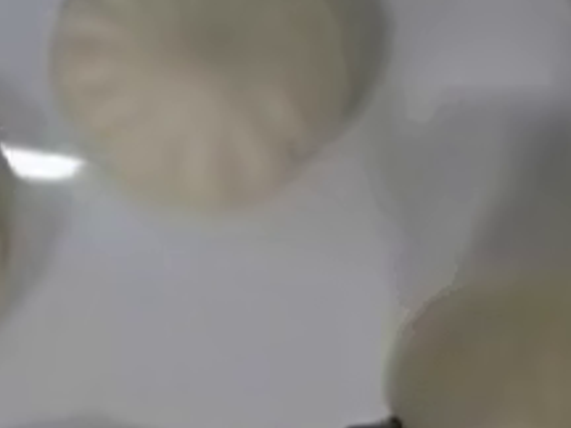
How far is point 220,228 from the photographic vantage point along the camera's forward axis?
30.7 cm

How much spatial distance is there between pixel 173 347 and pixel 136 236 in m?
0.04

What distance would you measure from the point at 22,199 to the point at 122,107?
0.145 feet

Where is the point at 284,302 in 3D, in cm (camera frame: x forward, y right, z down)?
(31.2, 0.1, 3.1)

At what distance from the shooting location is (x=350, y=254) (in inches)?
12.18

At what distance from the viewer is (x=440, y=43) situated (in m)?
0.30

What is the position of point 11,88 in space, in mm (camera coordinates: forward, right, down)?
(295, -83, -39)

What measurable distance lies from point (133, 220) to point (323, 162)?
66 mm

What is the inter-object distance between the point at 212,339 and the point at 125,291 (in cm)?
3.3

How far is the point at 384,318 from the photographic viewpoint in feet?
1.03

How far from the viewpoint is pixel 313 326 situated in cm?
31.4

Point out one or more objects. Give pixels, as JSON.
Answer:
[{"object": "held baozi", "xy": [514, 389]}]

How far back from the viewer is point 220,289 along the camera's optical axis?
1.020 ft

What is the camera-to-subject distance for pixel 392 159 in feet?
0.99

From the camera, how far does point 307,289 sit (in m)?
0.31
